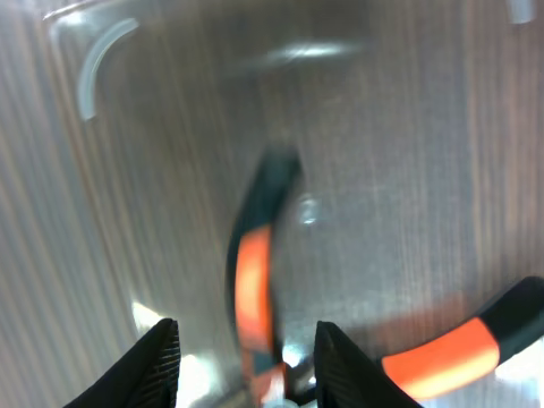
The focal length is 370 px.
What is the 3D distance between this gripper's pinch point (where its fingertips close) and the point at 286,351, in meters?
0.068

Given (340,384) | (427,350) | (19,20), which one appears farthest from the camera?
(427,350)

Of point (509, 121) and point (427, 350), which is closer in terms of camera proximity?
point (509, 121)

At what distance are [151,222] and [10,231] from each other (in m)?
0.062

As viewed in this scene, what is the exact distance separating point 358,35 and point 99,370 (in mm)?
175

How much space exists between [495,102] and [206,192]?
0.101 metres

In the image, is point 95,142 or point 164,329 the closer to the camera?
point 164,329

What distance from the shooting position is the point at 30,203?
0.463 feet

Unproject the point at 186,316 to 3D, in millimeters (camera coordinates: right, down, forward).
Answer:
(-36, 48, 153)

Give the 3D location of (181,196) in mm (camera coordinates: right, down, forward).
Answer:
(-34, -3, 137)

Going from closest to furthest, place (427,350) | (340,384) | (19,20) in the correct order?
(340,384) < (19,20) < (427,350)

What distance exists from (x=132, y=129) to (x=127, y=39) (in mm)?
31

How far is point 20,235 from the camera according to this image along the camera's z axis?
14.6 centimetres

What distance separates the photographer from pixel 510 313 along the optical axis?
13.4cm

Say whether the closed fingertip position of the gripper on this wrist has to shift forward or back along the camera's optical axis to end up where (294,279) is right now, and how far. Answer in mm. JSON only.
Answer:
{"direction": "forward", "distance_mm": 50}

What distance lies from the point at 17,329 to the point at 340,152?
163mm

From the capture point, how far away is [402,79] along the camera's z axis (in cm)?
12.1

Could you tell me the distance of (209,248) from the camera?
5.63 inches

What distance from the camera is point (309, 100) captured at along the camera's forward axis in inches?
4.91

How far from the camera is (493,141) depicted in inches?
4.94

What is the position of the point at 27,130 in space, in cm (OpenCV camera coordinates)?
(-9.3, -2.8, 13.2)

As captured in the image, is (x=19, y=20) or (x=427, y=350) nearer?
(x=19, y=20)

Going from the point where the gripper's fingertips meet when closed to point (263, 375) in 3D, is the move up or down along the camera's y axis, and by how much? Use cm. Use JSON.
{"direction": "down", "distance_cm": 4.0}

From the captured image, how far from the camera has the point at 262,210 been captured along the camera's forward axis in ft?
0.449

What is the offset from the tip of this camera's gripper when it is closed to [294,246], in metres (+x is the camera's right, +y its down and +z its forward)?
(0.015, -0.018, 0.046)

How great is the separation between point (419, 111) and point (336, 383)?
90mm

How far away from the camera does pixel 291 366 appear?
6.19 inches
